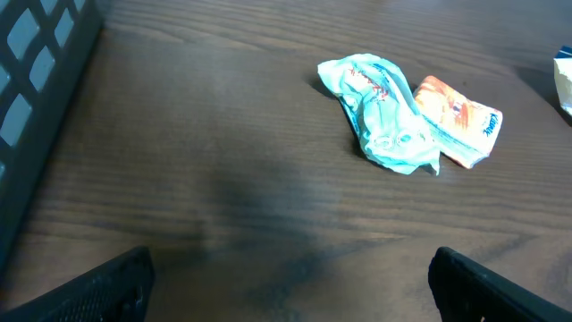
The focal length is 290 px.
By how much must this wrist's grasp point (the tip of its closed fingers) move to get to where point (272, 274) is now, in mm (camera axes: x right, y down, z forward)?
(-9, 35, 81)

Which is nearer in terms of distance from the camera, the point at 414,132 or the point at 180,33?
the point at 414,132

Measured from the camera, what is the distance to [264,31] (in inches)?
11.21

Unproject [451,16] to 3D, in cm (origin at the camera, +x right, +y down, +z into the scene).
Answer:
(21.0, -18.6, 36.8)

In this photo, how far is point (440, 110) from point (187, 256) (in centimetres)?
21.6

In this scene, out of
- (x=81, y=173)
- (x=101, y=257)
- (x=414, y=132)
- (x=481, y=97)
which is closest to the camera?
(x=101, y=257)

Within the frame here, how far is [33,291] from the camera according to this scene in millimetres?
149

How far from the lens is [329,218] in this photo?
0.20 m

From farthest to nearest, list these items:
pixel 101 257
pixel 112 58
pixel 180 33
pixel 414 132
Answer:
pixel 180 33, pixel 112 58, pixel 414 132, pixel 101 257

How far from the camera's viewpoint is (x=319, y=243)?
191mm

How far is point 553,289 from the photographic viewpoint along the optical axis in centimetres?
20.5

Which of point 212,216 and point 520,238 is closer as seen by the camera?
point 212,216

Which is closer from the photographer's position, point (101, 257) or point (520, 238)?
point (101, 257)

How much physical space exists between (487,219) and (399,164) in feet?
0.27

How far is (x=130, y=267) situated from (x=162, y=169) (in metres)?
0.12

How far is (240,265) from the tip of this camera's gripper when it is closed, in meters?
0.09

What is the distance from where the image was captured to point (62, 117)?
0.626 ft

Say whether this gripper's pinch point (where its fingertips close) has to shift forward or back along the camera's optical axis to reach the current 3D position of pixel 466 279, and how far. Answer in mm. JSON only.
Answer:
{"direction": "back", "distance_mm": 23}

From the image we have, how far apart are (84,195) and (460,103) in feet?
0.94

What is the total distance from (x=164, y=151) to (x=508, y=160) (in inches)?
11.50

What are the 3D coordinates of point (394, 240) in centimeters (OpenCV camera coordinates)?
(7.4, 5.5, 20.2)

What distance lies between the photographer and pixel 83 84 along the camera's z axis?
21.5 centimetres

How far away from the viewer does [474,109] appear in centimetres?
23.7

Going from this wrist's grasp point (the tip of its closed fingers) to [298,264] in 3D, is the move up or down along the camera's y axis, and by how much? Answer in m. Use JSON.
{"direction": "down", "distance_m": 0.031}

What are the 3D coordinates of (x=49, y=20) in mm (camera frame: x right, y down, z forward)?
(-132, -78, 159)

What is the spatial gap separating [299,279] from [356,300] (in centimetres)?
3.7

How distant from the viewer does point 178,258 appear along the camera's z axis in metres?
0.17
